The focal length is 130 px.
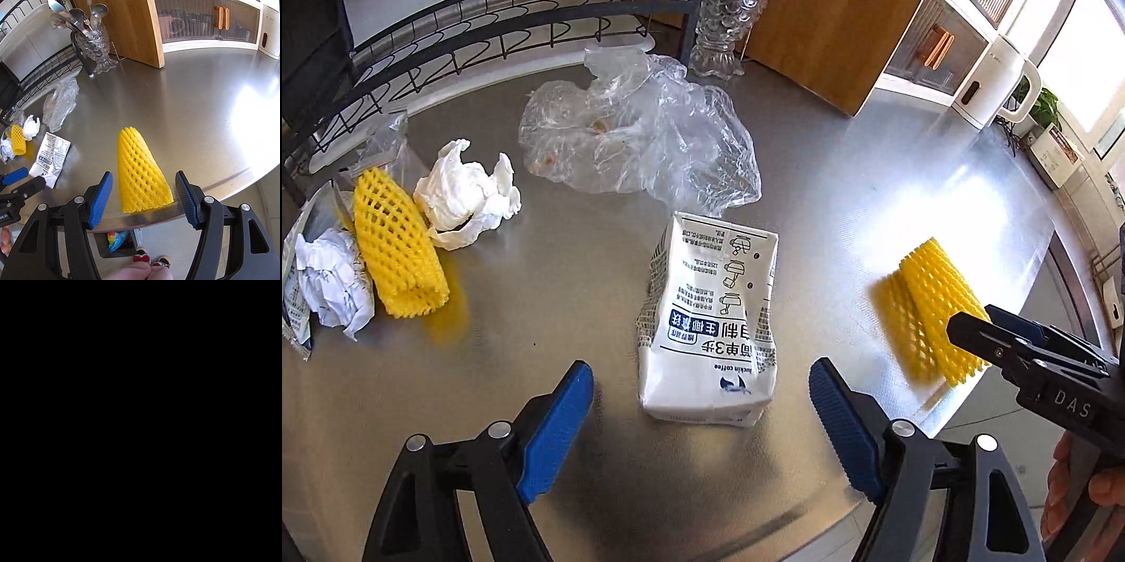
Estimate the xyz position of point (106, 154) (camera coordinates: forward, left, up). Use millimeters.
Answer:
(177, 45, -20)

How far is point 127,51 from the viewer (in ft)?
0.914

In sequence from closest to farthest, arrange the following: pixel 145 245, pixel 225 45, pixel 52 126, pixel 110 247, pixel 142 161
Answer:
pixel 142 161
pixel 52 126
pixel 225 45
pixel 110 247
pixel 145 245

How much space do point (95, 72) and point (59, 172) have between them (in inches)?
10.08

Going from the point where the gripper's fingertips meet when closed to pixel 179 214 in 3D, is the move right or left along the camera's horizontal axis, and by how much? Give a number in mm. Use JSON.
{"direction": "right", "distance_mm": 38}

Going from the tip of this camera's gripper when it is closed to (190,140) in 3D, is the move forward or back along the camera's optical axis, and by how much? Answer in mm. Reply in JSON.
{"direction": "forward", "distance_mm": 33}

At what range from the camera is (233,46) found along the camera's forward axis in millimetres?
265

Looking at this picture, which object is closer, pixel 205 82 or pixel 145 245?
pixel 205 82

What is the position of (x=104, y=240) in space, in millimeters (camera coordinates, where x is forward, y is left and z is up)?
(547, 196, -546)

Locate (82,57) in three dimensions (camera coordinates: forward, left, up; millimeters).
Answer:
(243, 135, 193)

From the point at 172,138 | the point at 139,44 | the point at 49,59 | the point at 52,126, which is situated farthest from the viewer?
the point at 49,59

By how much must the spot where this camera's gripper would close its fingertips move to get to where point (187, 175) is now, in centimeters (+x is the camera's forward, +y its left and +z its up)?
(1.2, -5.0, -0.3)

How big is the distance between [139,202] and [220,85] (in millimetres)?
234

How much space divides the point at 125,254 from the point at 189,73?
74.2 cm

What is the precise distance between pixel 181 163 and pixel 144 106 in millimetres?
106

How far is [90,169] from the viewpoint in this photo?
6.76 inches

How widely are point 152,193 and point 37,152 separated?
0.249m

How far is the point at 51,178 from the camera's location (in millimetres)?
163

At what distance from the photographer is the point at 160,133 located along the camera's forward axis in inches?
6.91

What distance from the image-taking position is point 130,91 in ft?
0.758

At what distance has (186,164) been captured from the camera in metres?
0.148

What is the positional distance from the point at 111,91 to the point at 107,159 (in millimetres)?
140

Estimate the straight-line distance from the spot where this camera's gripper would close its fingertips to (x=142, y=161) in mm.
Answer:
18

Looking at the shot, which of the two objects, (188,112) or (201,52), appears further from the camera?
(201,52)

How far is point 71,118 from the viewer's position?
0.233 m

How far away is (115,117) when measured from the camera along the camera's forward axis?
0.678 ft
